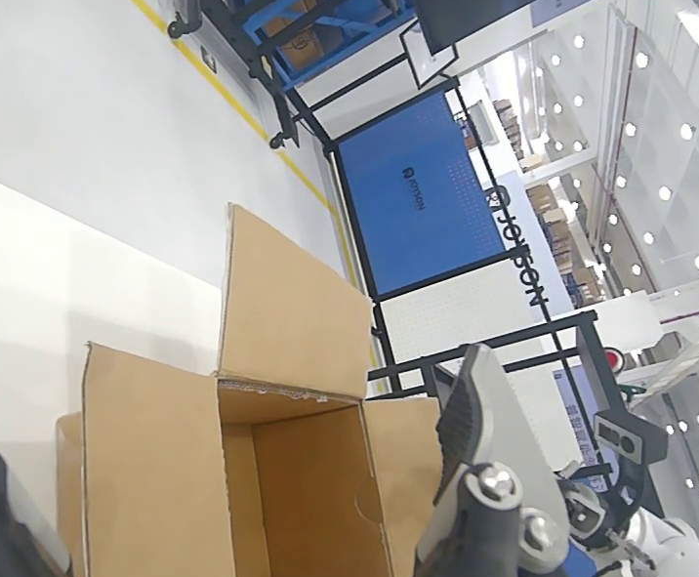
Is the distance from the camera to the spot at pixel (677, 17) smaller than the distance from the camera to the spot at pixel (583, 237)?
Yes

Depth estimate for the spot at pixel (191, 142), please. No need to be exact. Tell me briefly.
Its depth is about 7 feet.

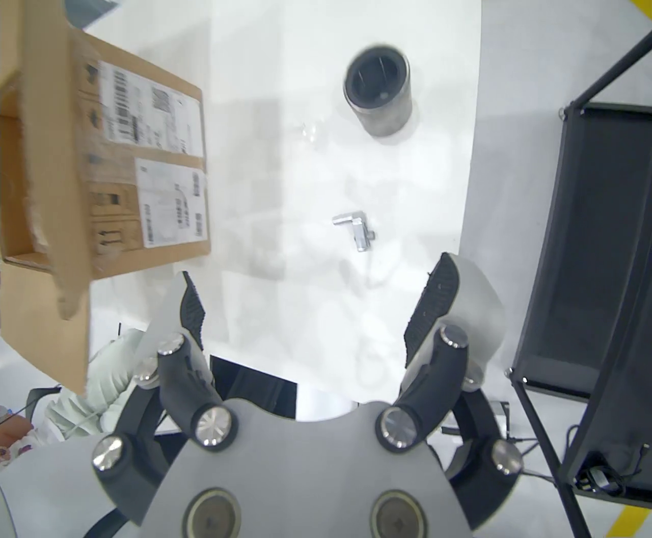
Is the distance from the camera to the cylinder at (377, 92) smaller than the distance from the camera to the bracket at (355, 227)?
Yes

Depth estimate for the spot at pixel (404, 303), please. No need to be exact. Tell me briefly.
Its depth is about 1 foot.

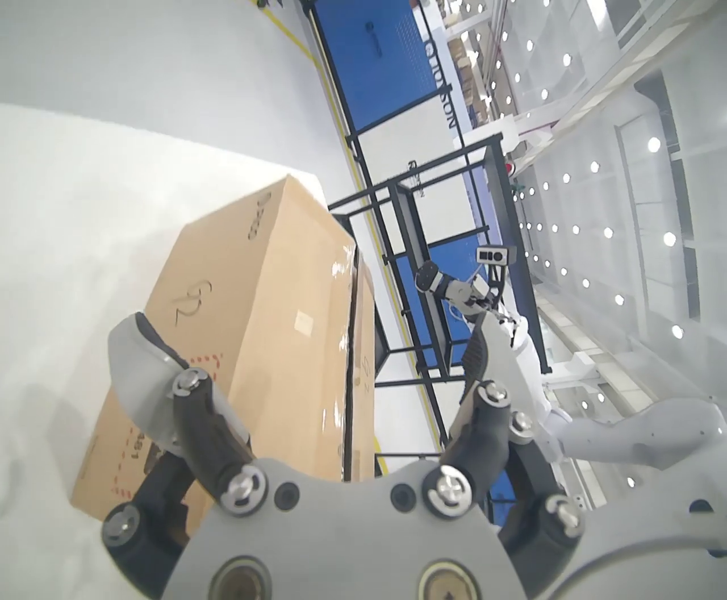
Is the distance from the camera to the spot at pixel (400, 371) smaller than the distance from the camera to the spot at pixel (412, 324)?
Yes

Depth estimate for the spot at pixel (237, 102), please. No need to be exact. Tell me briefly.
Its depth is about 5 feet.

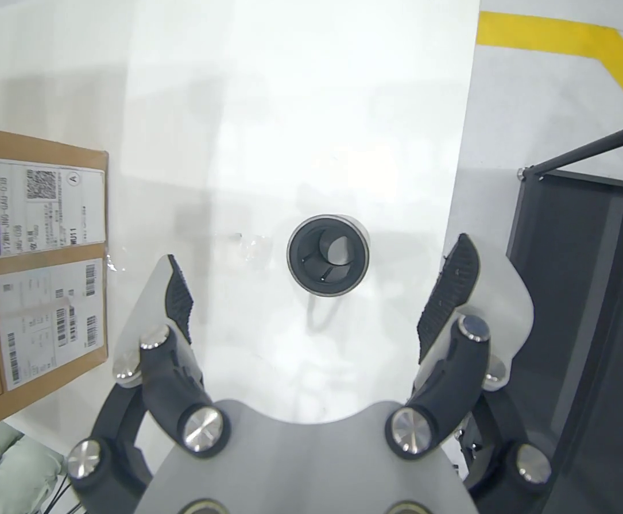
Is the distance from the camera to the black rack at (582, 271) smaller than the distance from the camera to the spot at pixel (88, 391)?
No

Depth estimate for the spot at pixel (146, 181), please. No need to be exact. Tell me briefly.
Its depth is about 1 foot.

